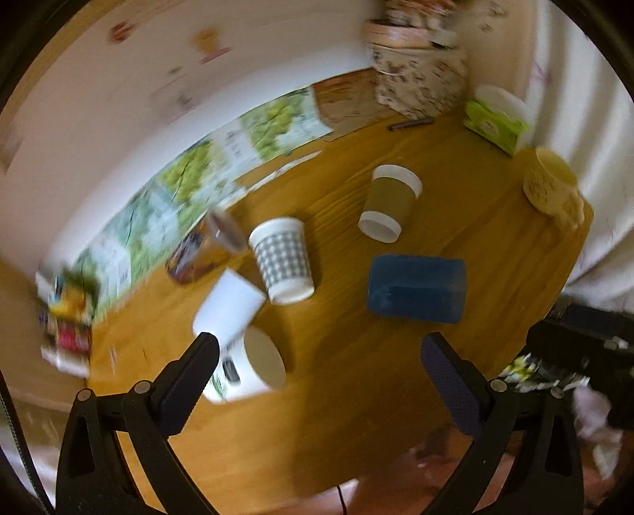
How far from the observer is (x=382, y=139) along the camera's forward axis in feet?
1.31

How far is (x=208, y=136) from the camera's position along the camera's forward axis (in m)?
0.39

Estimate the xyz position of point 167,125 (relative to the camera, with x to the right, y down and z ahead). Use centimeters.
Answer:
(-27.8, -25.8, 33.4)

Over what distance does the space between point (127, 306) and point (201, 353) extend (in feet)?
1.40

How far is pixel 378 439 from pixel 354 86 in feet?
1.92

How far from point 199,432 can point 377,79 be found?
2.188 feet

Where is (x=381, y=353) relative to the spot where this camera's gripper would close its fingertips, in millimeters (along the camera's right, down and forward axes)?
(69, 61, 115)

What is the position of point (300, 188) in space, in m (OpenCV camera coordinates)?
(-0.028, -0.124, 0.382)

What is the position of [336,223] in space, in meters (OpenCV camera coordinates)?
(0.026, -0.057, 0.334)

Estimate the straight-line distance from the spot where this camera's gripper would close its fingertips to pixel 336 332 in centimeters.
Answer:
14.5

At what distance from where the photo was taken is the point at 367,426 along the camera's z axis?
212 mm

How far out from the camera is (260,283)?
0.31 m

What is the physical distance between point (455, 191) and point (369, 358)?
0.27 m

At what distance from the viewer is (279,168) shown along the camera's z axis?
41.9cm

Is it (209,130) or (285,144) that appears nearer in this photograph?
(209,130)

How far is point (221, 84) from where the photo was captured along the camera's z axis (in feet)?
1.07

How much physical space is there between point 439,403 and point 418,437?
0.04m

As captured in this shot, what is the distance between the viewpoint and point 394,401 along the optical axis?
218mm

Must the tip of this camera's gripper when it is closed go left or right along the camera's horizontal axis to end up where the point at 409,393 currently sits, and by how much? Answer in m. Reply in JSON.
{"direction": "right", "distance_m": 0.097}

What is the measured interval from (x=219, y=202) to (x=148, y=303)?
0.23m

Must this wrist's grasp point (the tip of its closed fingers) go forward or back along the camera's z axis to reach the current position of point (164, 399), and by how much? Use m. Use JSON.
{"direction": "back", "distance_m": 0.071}

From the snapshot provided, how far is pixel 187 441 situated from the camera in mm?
234

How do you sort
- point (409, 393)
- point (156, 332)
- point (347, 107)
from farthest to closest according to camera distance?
point (347, 107), point (156, 332), point (409, 393)

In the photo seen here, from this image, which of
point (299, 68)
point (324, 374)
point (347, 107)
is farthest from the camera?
point (347, 107)

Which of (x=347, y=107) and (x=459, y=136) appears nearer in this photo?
(x=459, y=136)

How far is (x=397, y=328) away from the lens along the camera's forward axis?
0.25m
